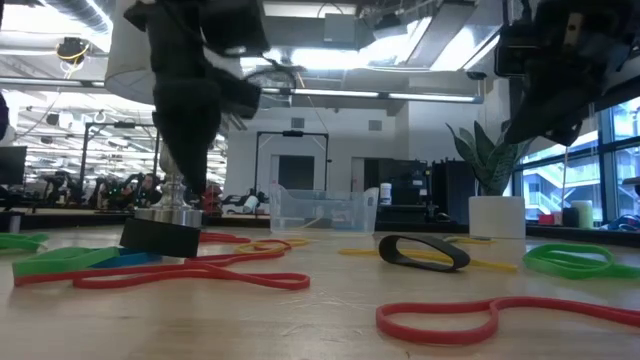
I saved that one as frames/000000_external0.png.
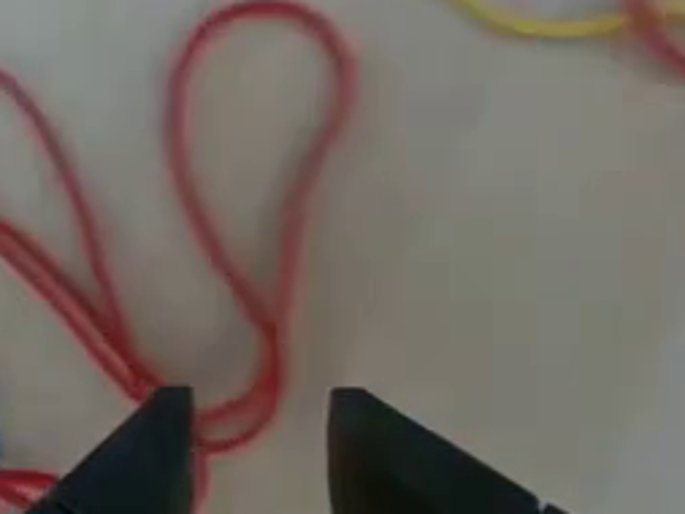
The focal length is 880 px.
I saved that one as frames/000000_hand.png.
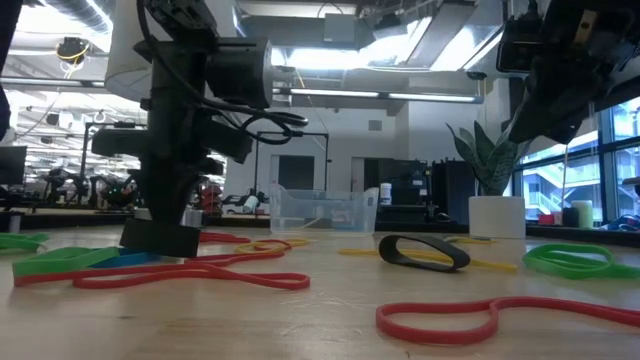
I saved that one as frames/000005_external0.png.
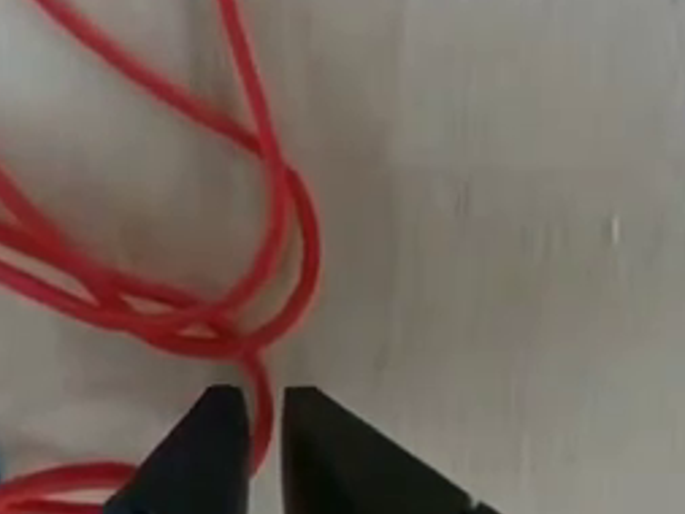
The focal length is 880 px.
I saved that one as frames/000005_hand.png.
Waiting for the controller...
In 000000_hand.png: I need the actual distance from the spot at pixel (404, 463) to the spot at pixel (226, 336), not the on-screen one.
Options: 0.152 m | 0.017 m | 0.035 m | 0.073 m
0.073 m
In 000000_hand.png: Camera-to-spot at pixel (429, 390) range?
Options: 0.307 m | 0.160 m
0.160 m
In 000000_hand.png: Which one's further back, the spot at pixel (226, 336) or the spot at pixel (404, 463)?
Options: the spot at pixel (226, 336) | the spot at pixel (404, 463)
the spot at pixel (226, 336)
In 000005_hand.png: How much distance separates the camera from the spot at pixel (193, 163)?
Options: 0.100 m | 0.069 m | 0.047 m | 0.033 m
0.100 m
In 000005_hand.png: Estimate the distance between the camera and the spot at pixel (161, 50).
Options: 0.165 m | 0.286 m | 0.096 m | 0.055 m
0.096 m
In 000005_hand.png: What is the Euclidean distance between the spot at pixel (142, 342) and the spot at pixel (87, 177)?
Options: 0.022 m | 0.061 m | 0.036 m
0.022 m
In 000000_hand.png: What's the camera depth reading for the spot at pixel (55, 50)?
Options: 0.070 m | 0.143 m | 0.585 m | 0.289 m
0.143 m
